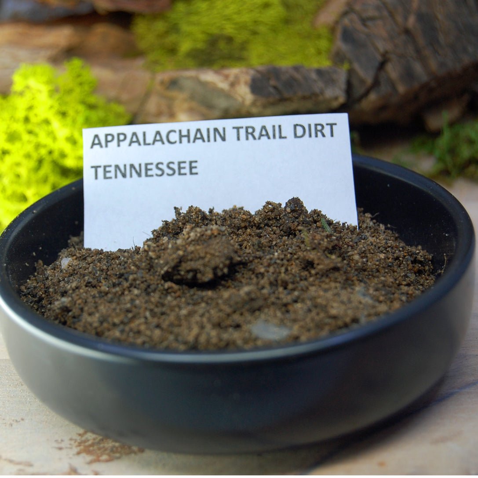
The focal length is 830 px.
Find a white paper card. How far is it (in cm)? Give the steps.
Location: (211, 170)
Opposite edges: (85, 186), (351, 155)
Apparent size = sqrt((351 - 85)^2 + (186 - 155)^2) = 268 px
Actual size: about 7.0 cm
Depth = focal length * actual size / apparent size = 830 * 7.0 / 268 = 21.7 cm
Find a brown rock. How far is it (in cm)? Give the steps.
Location: (243, 92)
Opposite edges: (146, 102), (345, 86)
Apparent size = sqrt((345 - 146)^2 + (102 - 86)^2) = 200 px
Actual size: about 7.0 cm
Depth = focal length * actual size / apparent size = 830 * 7.0 / 200 = 29.1 cm
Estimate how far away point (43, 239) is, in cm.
21.1
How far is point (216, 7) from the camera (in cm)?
32.6
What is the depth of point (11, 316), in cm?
17.0
